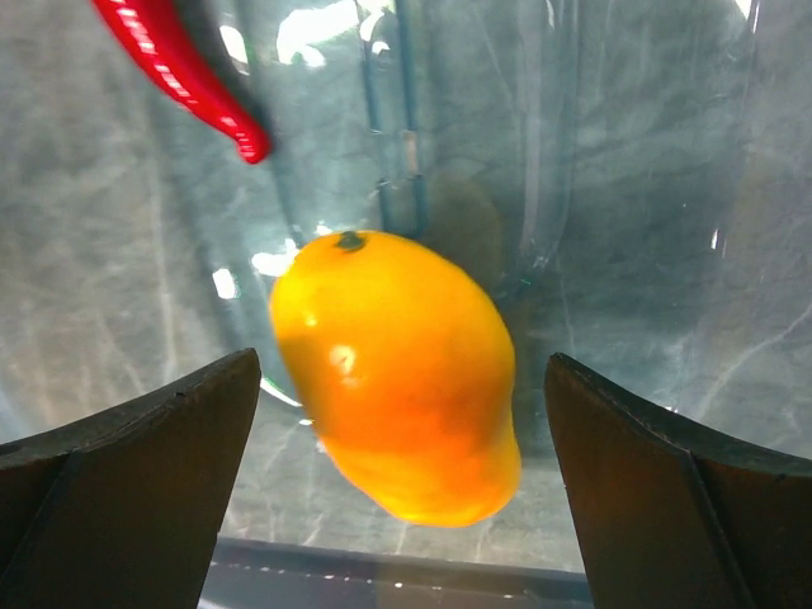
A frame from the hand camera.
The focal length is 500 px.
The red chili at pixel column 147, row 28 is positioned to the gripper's left.
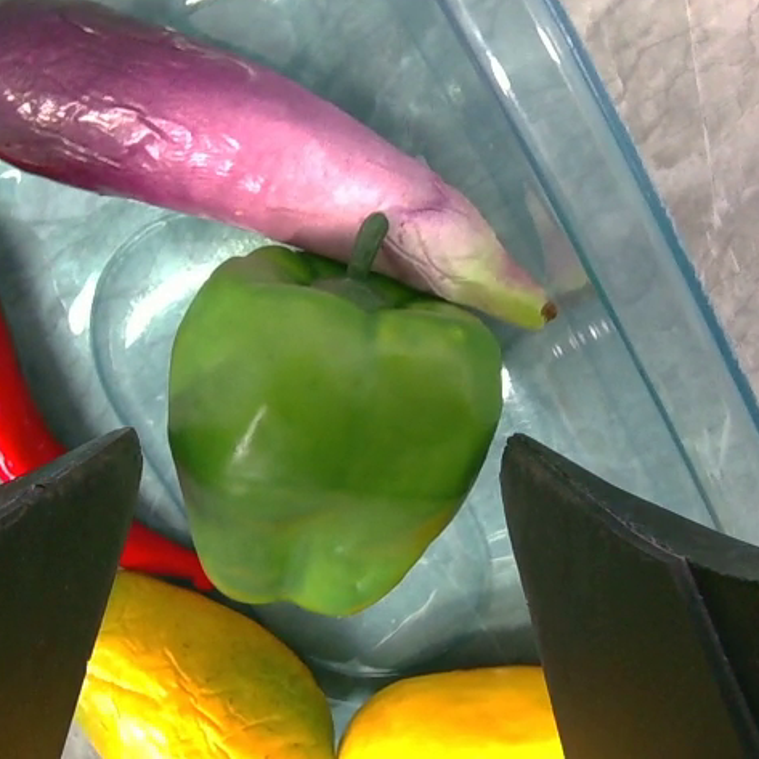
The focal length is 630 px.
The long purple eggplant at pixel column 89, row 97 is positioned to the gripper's left.
